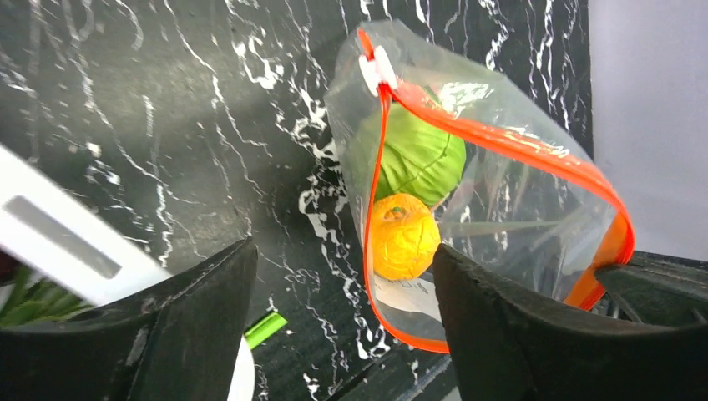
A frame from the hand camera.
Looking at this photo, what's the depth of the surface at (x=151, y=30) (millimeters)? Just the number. 241
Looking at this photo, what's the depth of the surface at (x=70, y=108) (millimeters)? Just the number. 224
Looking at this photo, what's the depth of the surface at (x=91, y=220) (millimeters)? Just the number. 120
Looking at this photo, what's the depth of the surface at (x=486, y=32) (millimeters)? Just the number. 422
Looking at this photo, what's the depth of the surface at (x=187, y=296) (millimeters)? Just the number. 88
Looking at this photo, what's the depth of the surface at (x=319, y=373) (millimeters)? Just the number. 366
